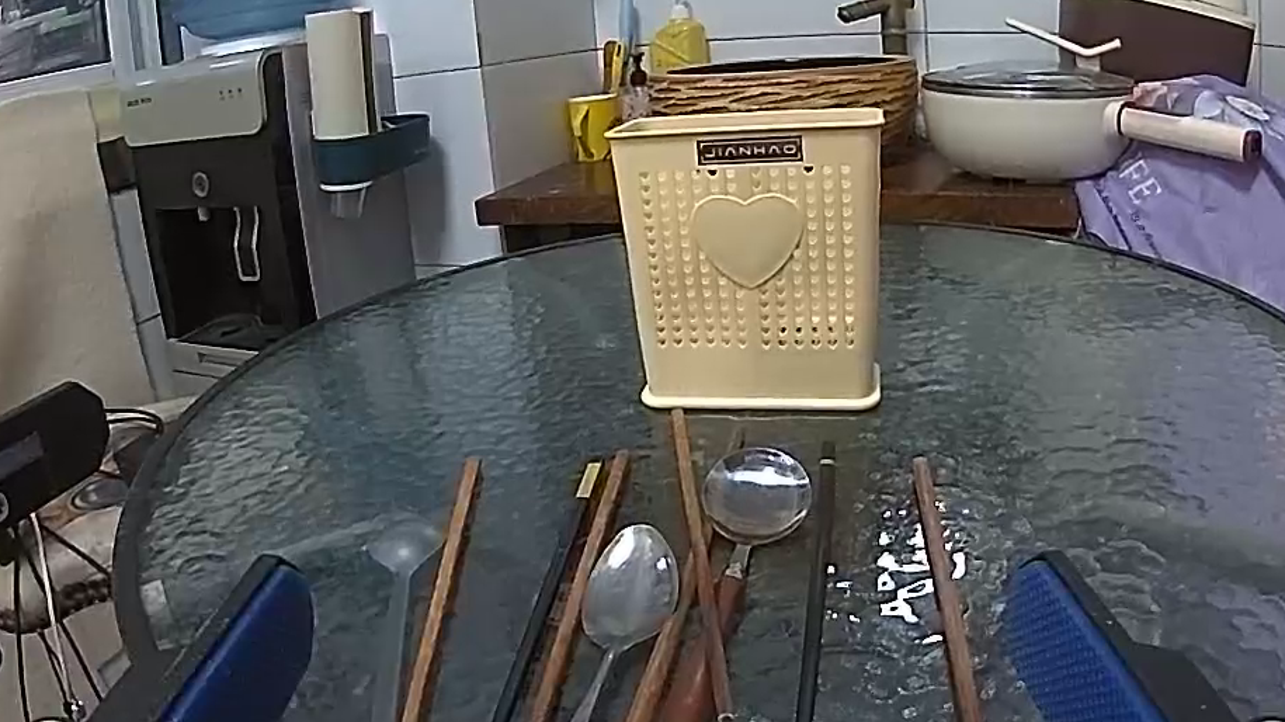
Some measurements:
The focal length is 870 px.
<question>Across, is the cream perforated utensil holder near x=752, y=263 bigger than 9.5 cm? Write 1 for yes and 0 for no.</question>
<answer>1</answer>
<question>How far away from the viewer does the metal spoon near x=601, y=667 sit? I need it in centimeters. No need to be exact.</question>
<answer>Close to 28 cm.</answer>
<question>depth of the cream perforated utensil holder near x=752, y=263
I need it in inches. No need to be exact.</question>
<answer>It's 18 in away.</answer>
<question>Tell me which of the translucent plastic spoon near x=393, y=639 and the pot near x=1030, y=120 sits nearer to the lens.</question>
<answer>Should be the translucent plastic spoon.</answer>
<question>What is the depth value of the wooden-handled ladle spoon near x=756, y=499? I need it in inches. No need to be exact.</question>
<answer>Estimated at 14 in.</answer>
